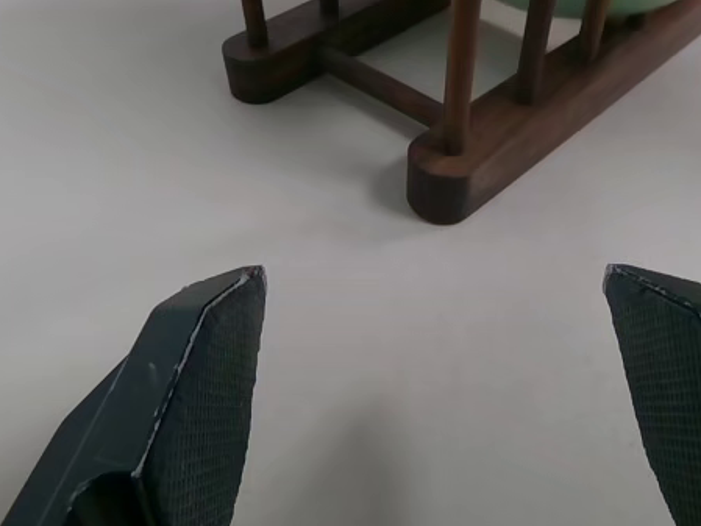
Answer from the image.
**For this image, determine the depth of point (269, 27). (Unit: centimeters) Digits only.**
24.3

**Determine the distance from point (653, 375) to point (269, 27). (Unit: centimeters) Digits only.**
20.5

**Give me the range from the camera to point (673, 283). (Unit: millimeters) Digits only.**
86

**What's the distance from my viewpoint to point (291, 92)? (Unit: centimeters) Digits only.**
24.3

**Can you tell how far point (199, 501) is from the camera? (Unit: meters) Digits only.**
0.071

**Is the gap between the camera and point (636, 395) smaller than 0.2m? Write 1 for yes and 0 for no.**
1

